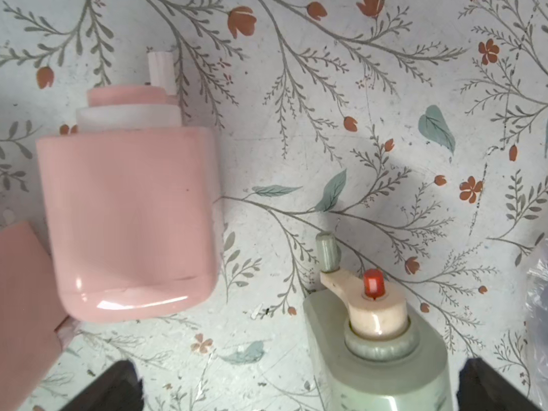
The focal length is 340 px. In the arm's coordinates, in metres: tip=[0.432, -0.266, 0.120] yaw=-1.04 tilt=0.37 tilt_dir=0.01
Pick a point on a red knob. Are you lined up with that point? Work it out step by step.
Red knob: at (370, 292)
Where the gripper would land: (272, 245)
Gap right in the picture ≈ 0.038 m
Gap up in the picture ≈ -0.003 m
Picture right, in the arm's axes = (cos(yaw), sin(yaw)) = (cos(-1.04), sin(-1.04)) = (0.506, -0.862)
Picture up, in the arm's axes = (-sin(yaw), cos(yaw)) = (0.862, 0.506)
Move = gap right · picture right + gap up · picture up = 0.038 · (0.506, -0.862) + (-0.003) · (0.862, 0.506) = (0.017, -0.034) m
Target = tip + move = (0.432, -0.266) + (0.017, -0.034) = (0.449, -0.300) m
Length of the move = √(0.017² + (-0.034)²) = 0.038 m
Lined up (within 0.02 m)? 0.038 ≥ 0.02, so no
